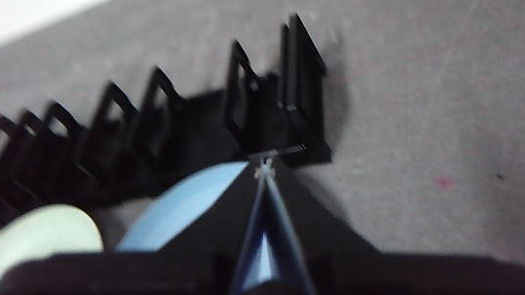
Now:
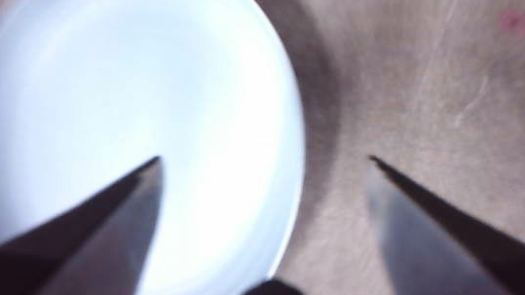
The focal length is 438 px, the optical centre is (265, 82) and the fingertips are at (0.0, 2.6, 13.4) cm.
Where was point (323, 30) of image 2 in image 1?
[341, 202]
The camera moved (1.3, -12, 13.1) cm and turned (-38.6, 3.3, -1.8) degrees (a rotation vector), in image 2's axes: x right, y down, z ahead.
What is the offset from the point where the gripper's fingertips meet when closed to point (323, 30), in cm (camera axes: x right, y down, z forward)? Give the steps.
Same point in image 1: (341, 202)
Lens distortion: small
Corrected for the turn = (341, 202) rotated by (38.6, -3.3, 1.8) degrees = (318, -104)
Parallax in y = -104 - 30 = -134 px
Pixels from centre = -104 - 82 = -186 px
Depth = (focal length * move down - pixels from centre * move ahead) / parallax = (438 * (-12) - (-186) * 13.1) / (-134) = (-5256 - (-2436.6)) / (-134) = -2819.4 / (-134) = 21.0 cm
Right of the camera = (x - centre x) * depth / focal length = (323 - 265) * 21.0 / 438 = 2.8 cm
Down from the camera = (y - centre y) * depth / focal length = (30 - 82) * 21.0 / 438 = -2.5 cm
From the fingertips = (right, down, depth) - fingertips = (2.8, -2.5, 21.0) - (0.0, 2.6, 13.4) = (2.8, -5.1, 7.6) cm
Would the fingertips close on that exact spot? no
